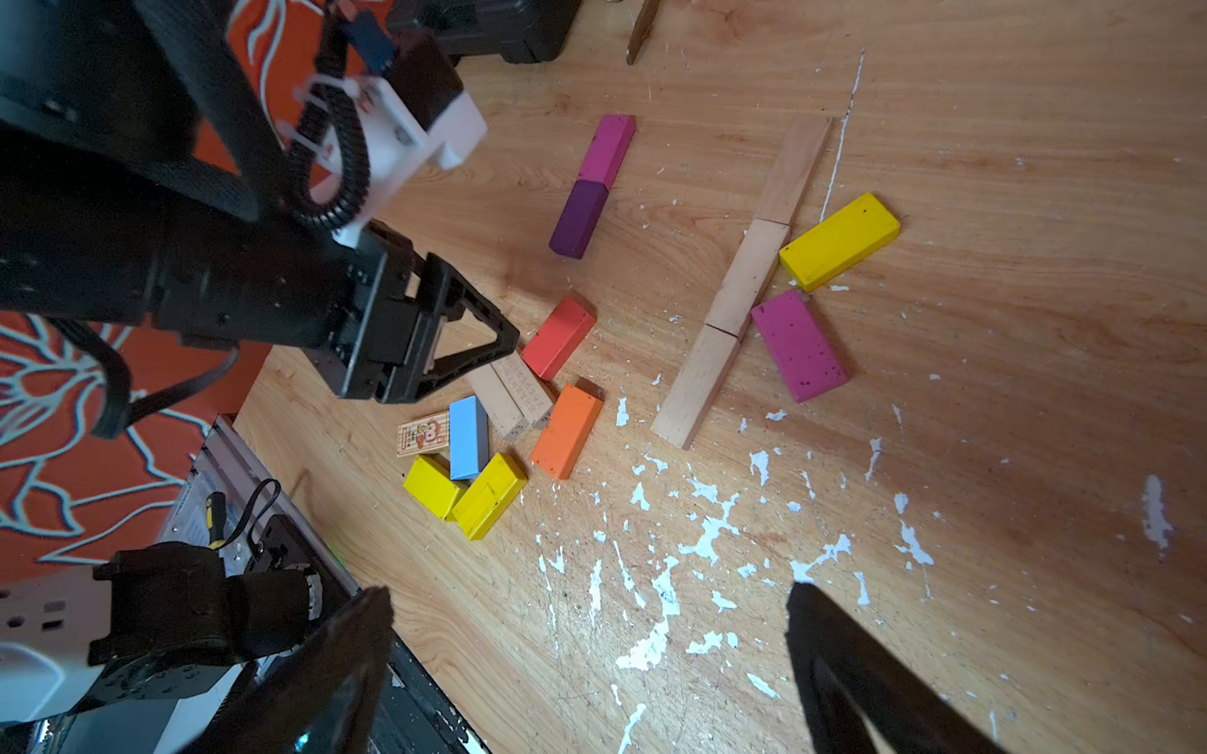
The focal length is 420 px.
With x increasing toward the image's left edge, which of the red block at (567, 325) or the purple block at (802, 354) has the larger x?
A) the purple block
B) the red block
B)

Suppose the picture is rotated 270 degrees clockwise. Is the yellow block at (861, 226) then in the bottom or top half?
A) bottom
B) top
B)

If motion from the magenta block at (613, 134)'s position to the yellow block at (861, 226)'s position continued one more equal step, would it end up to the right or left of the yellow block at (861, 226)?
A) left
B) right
B)

